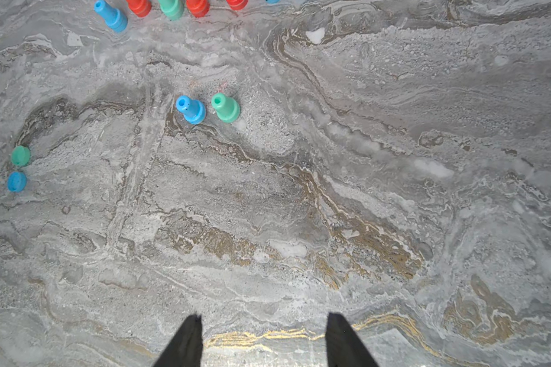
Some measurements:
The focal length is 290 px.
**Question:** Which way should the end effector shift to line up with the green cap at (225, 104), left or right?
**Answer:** left

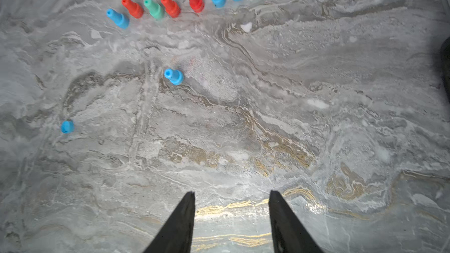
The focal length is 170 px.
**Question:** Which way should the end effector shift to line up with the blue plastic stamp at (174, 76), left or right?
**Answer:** left

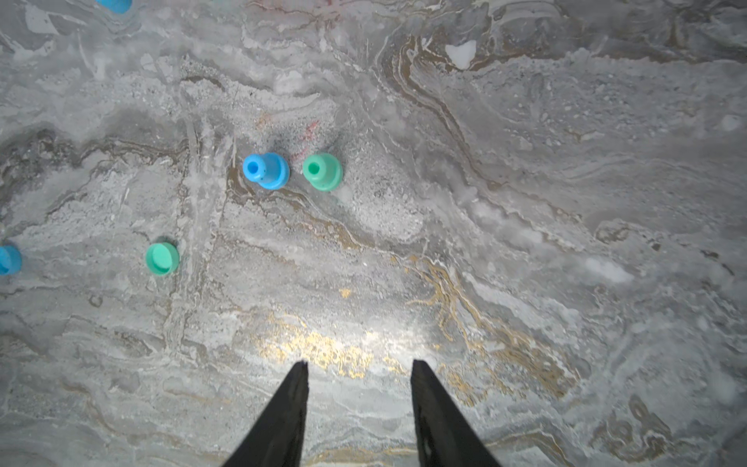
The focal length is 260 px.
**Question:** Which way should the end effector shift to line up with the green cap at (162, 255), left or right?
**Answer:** left

